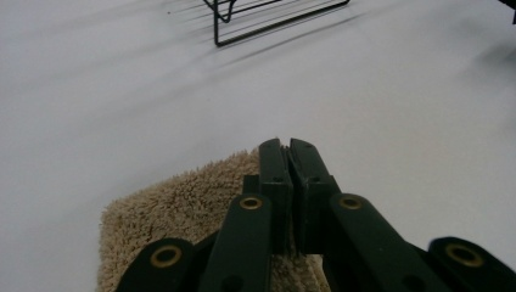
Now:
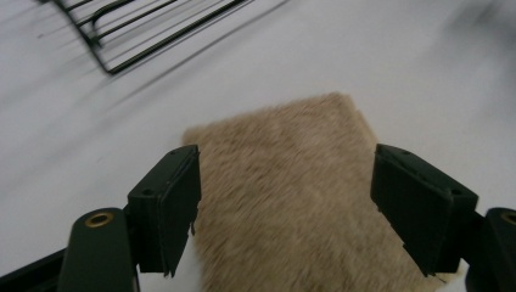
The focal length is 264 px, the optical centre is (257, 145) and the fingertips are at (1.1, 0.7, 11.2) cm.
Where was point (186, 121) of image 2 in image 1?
[270, 89]
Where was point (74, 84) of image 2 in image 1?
[192, 48]
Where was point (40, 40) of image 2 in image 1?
[169, 15]
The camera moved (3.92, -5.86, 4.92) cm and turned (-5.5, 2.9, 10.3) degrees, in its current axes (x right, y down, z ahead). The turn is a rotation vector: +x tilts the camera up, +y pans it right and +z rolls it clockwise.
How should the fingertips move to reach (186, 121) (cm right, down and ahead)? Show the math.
Match in image 1: (270, 89)
Lens distortion: small
Without the rotation = (270, 89) rotated by (5.5, -2.9, -10.3) degrees = (244, 62)
Disparity in y = 62 − 121 = -59 px
Pixels from centre = 62 − 145 = -83 px
Depth = (focal length × move down − pixels from centre × move ahead) / disparity = (264 × (-5.86) − (-83) × 4.92) / (-59) = (-1547.04 − (-408.36)) / (-59) = -1138.68 / (-59) = 19.3 cm
Right of the camera = (x − centre x) × depth / focal length = (186 − 257) × 19.3 / 264 = -5.2 cm
Down from the camera = (y − centre y) × depth / focal length = (121 − 145) × 19.3 / 264 = -1.8 cm
From the fingertips = (right, down, depth) − fingertips = (-5.2, -1.8, 19.3) − (1.1, 0.7, 11.2) = (-6.3, -2.5, 8.1) cm
Is that point where the fingertips would close? no
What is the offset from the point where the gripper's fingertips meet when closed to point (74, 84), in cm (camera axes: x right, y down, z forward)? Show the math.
Match in image 1: (192, 48)
Lens distortion: small
Without the rotation = (192, 48) rotated by (5.5, -2.9, -10.3) degrees = (155, 32)
Disparity in x = 155 − 74 = 81 px
Pixels from centre = 155 − 257 = -102 px
Depth = (focal length × move right − pixels from centre × move ahead) / disparity = (264 × 3.92 − (-102) × 4.92) / 81 = (1034.88 − (-501.84)) / 81 = 1536.72 / 81 = 19.0 cm
Right of the camera = (x − centre x) × depth / focal length = (74 − 257) × 19.0 / 264 = -13.2 cm
Down from the camera = (y − centre y) × depth / focal length = (84 − 145) × 19.0 / 264 = -4.4 cm
From the fingertips = (right, down, depth) − fingertips = (-13.2, -4.4, 19.0) − (1.1, 0.7, 11.2) = (-14.3, -5.1, 7.8) cm
Is that point where the fingertips would close? no
